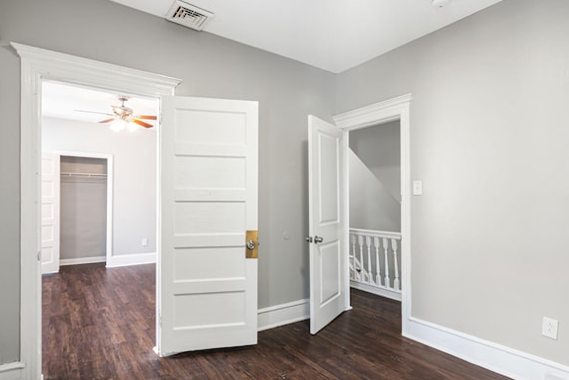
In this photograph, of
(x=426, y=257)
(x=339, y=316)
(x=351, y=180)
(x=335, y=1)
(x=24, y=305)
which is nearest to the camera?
(x=24, y=305)

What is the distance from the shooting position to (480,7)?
8.23ft

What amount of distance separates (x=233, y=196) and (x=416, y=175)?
1656mm

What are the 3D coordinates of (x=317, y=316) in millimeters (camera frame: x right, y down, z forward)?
(303, 1174, 3015)

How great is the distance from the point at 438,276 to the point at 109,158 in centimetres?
585

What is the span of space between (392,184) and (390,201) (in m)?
0.30

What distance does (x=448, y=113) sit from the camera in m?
2.75

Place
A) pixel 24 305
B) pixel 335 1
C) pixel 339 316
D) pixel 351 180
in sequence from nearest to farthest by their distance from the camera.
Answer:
pixel 24 305 < pixel 335 1 < pixel 339 316 < pixel 351 180

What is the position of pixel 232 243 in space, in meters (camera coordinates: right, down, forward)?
(-0.44, 0.45, 2.72)

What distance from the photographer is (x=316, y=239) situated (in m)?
3.01

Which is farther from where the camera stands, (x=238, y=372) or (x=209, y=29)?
(x=209, y=29)

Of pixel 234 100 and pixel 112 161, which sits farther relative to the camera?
pixel 112 161

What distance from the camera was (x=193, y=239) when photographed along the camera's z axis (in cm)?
261

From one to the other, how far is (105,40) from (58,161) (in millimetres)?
4158

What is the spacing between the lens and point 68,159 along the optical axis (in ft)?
19.8

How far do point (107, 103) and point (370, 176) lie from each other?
411cm

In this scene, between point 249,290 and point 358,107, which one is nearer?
point 249,290

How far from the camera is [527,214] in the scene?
7.52 feet

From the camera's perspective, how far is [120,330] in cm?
307

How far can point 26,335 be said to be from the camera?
2048 millimetres

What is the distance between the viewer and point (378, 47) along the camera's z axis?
314 cm

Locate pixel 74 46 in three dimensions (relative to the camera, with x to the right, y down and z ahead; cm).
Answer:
(-147, -101, 227)

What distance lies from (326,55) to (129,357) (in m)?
3.26
